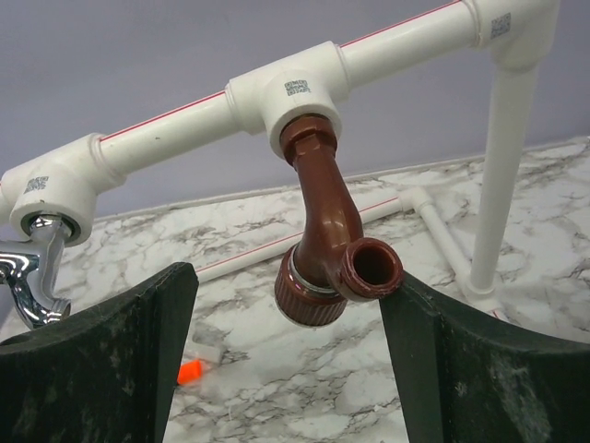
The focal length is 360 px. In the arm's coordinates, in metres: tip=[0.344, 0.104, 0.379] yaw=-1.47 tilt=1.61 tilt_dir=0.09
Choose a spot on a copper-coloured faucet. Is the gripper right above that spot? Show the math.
Copper-coloured faucet: at (324, 221)
Spot straight below the gripper: (291, 284)
Offset right in the picture ≈ 0.022 m
Offset up in the picture ≈ 0.008 m
Picture right, in the arm's axes = (cos(yaw), sin(yaw)) = (cos(-1.47), sin(-1.47)) = (0.101, -0.995)
Picture up, in the arm's axes = (-sin(yaw), cos(yaw)) = (0.995, 0.101)
Move = offset right × picture right + offset up × picture up = 0.022 × (0.101, -0.995) + 0.008 × (0.995, 0.101) = (0.010, -0.021) m
Target = tip + move = (0.344, 0.104) + (0.010, -0.021) = (0.354, 0.083) m
Distance to move = √(0.010² + (-0.021)²) = 0.023 m
Lined up (within 0.02 m)? 0.023 ≥ 0.02, so no
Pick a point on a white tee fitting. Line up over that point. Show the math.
White tee fitting: at (293, 90)
Spot straight below the gripper: (291, 284)
Offset right in the picture ≈ 0.015 m
Offset up in the picture ≈ 0.077 m
Picture right, in the arm's axes = (cos(yaw), sin(yaw)) = (cos(-1.47), sin(-1.47)) = (0.101, -0.995)
Picture up, in the arm's axes = (-sin(yaw), cos(yaw)) = (0.995, 0.101)
Move = offset right × picture right + offset up × picture up = 0.015 × (0.101, -0.995) + 0.077 × (0.995, 0.101) = (0.078, -0.007) m
Target = tip + move = (0.344, 0.104) + (0.078, -0.007) = (0.422, 0.097) m
Distance to move = √(0.078² + (-0.007)²) = 0.078 m
Lined up to begin with (within 0.02 m)? 0.078 ≥ 0.02, so no
